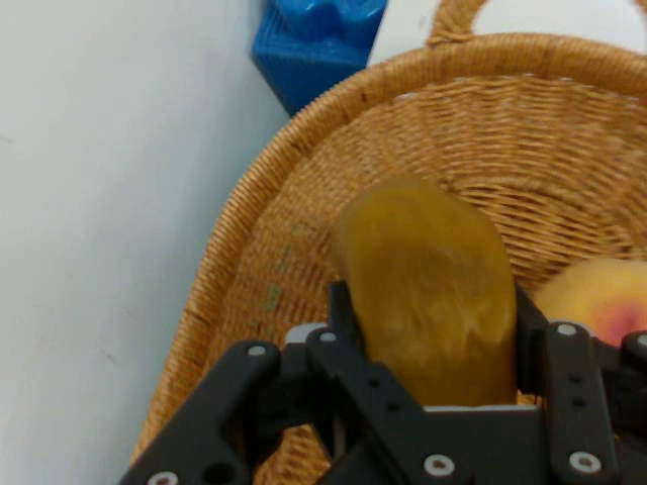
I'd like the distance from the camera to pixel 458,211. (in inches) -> Maybe 7 in.
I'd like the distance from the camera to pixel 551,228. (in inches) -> Maybe 13 in.
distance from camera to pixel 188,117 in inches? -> Pixel 188,117 sits about 20 in away.
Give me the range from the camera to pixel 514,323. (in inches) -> Its depth is about 6 in.
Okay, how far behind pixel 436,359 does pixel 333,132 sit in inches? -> Pixel 333,132 is farther by 6 in.
